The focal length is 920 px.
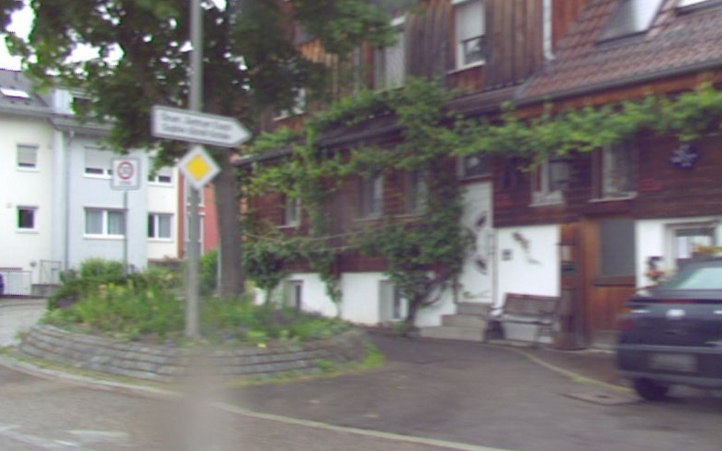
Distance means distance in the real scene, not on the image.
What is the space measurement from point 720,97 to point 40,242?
127 feet

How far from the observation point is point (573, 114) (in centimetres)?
1309

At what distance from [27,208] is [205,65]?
32484 millimetres

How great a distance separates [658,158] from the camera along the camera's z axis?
1268 centimetres

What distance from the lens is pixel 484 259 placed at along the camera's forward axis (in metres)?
16.0

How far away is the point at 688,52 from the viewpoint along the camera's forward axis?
1223 cm

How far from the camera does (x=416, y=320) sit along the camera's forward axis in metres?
17.3

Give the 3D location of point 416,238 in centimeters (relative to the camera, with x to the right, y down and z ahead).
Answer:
(101, 22, 1640)

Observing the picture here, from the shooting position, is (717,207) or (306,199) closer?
(717,207)

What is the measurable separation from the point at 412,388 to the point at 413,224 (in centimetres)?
723

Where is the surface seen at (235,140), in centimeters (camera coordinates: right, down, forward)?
(-156, -104, 1195)

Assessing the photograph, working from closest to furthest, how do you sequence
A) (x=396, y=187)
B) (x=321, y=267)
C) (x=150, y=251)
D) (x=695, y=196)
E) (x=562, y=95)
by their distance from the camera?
(x=695, y=196) < (x=562, y=95) < (x=396, y=187) < (x=321, y=267) < (x=150, y=251)

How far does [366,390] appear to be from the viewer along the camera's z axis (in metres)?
9.72

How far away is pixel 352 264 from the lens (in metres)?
19.1

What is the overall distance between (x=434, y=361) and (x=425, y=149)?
15.7 feet

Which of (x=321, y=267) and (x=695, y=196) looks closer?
(x=695, y=196)

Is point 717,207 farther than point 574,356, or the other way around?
point 574,356

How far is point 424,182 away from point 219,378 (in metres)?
7.59

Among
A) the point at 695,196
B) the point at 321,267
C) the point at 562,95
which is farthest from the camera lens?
the point at 321,267

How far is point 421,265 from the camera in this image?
56.5ft

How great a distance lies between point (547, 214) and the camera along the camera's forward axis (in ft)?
47.4

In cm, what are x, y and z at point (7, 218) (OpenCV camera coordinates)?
(-1584, -29, 4411)

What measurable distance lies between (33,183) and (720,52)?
3850cm
